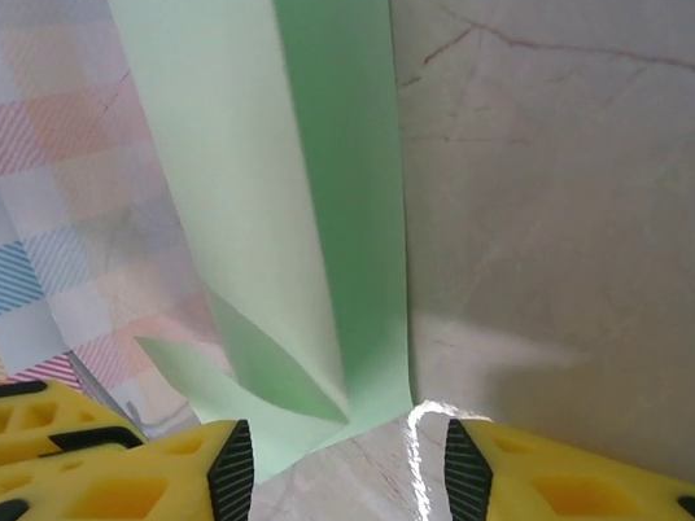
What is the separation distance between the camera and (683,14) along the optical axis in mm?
51

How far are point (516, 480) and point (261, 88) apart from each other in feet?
0.25

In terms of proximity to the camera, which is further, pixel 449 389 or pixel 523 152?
pixel 449 389

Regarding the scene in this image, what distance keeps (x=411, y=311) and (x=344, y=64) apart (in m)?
0.05

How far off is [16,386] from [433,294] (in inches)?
5.83

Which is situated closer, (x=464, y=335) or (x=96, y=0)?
(x=464, y=335)

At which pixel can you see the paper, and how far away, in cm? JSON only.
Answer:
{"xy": [282, 187], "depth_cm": 9.9}

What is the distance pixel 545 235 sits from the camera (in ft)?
0.24

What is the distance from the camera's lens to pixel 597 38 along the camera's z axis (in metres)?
0.06

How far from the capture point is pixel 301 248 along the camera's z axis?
0.10 m

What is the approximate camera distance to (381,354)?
107 mm

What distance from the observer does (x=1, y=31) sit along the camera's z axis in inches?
11.20

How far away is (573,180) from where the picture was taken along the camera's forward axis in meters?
0.07

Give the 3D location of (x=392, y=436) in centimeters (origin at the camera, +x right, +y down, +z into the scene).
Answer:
(1.1, 4.3, 12.5)

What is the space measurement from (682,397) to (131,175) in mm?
194

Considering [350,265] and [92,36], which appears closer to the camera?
[350,265]

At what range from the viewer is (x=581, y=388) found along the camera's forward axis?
7.7cm

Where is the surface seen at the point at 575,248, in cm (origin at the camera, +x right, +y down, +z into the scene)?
(3.1, -0.2, 6.9)
